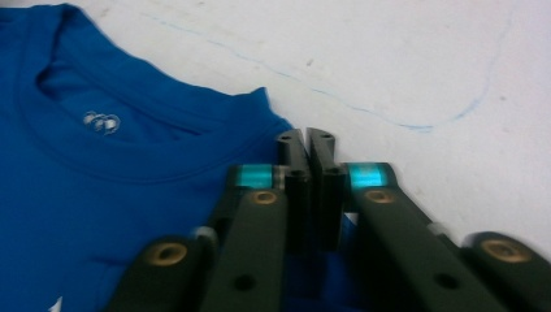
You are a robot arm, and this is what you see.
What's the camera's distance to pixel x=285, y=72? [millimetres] 136 millimetres
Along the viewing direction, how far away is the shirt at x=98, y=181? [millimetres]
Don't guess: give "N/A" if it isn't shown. 113 millimetres
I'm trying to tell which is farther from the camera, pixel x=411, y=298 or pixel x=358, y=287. pixel x=358, y=287
